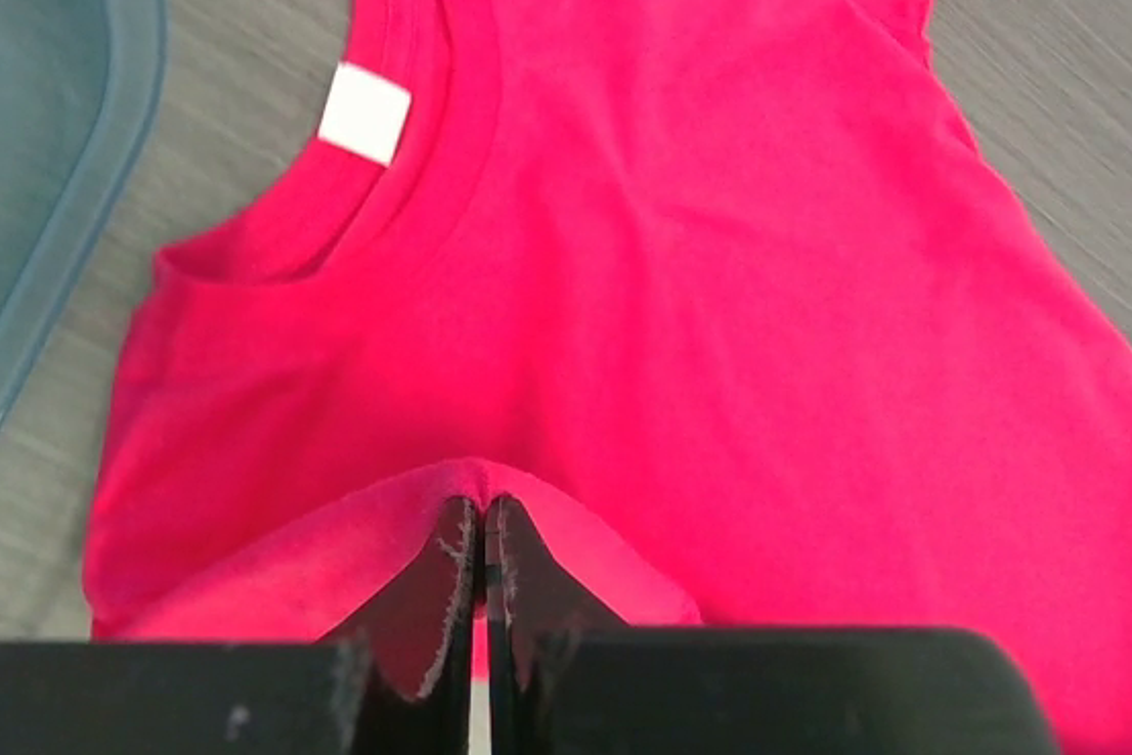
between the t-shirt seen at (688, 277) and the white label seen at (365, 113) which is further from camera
the t-shirt
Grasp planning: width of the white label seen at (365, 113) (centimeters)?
2.8 centimeters
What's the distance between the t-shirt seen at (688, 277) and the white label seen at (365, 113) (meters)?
0.144 meters
